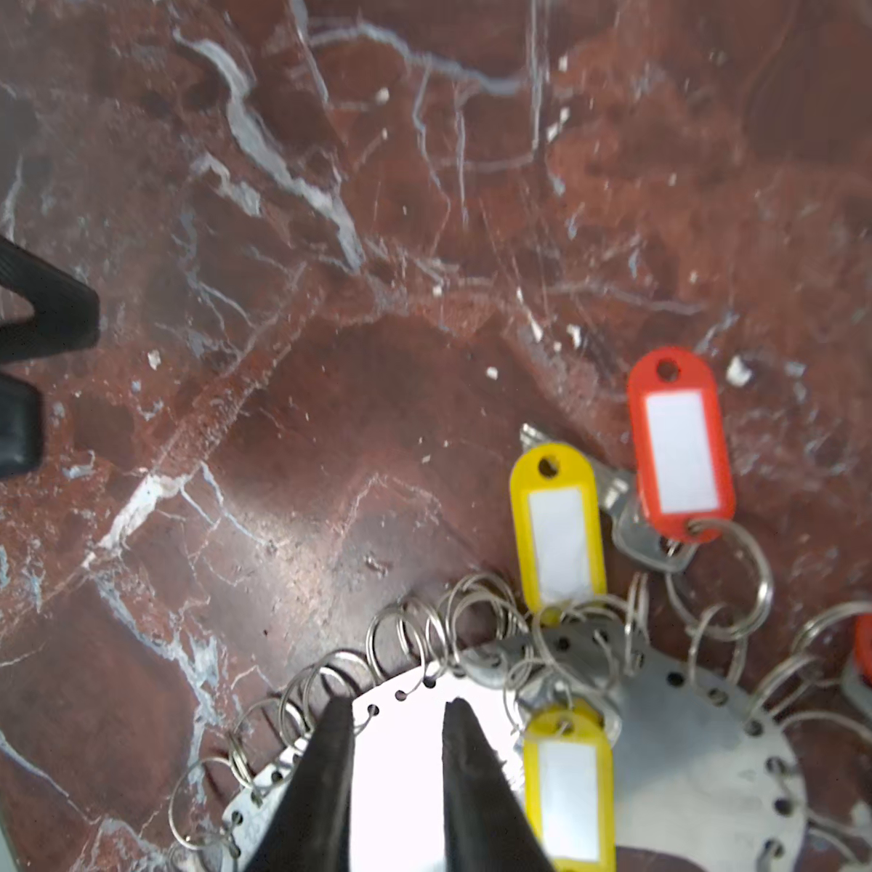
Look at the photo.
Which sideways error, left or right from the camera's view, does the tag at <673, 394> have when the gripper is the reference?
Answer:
right
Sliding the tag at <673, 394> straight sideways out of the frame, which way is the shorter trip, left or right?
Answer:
right
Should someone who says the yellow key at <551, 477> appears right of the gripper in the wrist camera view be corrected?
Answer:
no
